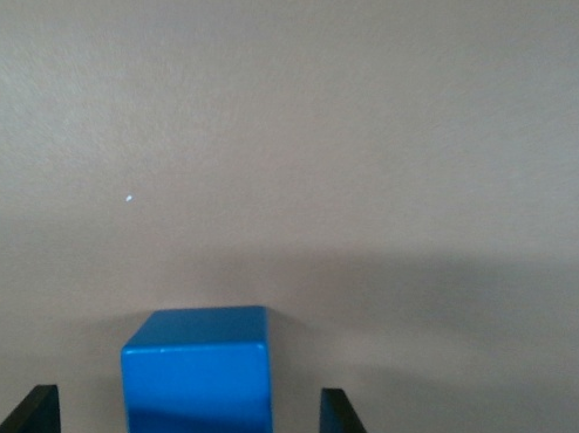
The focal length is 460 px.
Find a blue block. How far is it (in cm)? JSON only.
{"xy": [196, 373], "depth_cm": 14.2}
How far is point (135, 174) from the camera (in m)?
0.190
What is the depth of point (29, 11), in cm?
18.7
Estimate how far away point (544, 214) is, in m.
0.180
